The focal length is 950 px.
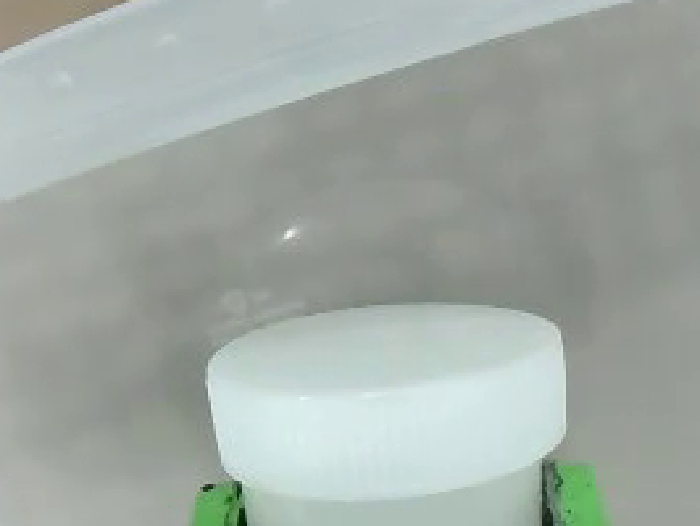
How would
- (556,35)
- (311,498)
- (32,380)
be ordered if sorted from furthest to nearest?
(32,380)
(556,35)
(311,498)

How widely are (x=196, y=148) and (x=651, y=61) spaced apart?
0.077 meters

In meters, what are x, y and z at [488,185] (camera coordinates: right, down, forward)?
(0.023, -0.013, 0.159)

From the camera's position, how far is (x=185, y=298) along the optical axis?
0.545 ft

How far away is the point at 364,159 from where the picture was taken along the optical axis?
158mm

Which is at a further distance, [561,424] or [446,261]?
[446,261]

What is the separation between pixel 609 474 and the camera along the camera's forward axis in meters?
0.178

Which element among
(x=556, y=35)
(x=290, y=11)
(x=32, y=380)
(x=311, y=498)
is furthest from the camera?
(x=32, y=380)

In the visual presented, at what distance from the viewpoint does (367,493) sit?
0.123 meters

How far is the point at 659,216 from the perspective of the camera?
0.160 m

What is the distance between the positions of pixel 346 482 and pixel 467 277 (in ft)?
0.173

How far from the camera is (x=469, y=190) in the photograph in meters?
0.159

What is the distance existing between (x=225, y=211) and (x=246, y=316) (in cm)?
1.9

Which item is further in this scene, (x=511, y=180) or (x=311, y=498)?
(x=511, y=180)

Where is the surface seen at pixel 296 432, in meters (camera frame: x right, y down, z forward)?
(-0.007, 0.022, 0.124)

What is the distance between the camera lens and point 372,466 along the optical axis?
0.402 ft

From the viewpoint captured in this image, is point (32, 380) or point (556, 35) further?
point (32, 380)

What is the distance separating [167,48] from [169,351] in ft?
0.328

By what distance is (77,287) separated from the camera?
0.166 metres

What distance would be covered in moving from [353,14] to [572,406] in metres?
0.115

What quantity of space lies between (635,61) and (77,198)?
9.7cm

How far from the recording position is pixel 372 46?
78 millimetres

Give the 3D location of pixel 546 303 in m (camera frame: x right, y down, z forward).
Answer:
(0.035, 0.007, 0.166)
